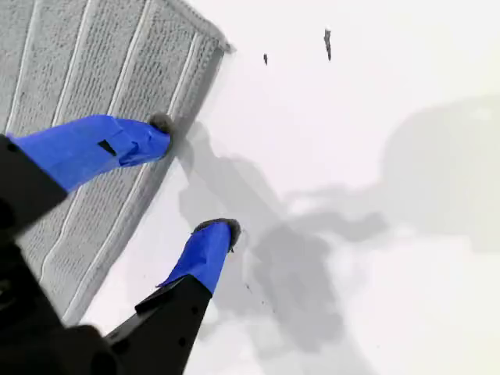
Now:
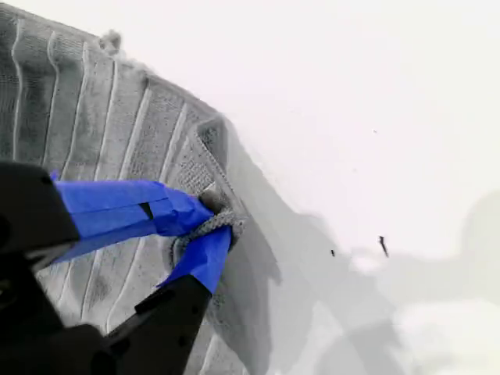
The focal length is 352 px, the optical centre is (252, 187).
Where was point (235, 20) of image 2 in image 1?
out of view
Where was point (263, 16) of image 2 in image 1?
out of view
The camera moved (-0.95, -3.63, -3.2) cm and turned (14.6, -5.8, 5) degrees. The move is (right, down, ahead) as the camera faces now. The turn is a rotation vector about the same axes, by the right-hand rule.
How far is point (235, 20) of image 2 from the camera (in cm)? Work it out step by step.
Match in image 1: out of view, so can't triangulate
Estimated depth ≈ 18.1 cm
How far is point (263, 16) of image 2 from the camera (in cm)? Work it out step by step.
Match in image 1: out of view, so can't triangulate
Estimated depth ≈ 17.5 cm
